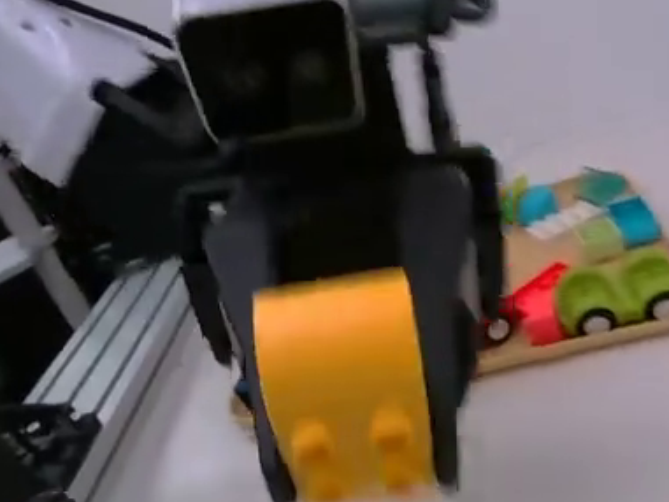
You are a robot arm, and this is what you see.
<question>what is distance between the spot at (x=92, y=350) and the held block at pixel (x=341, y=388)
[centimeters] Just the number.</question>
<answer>63.8</answer>
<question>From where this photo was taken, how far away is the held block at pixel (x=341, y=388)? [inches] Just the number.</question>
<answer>5.3</answer>
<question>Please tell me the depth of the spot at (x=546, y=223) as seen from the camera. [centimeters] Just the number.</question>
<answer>63.7</answer>
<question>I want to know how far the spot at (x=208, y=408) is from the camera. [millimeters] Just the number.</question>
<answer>602</answer>
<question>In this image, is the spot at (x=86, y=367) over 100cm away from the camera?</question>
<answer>No.</answer>
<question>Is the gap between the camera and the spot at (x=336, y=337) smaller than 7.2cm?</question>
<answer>No.</answer>
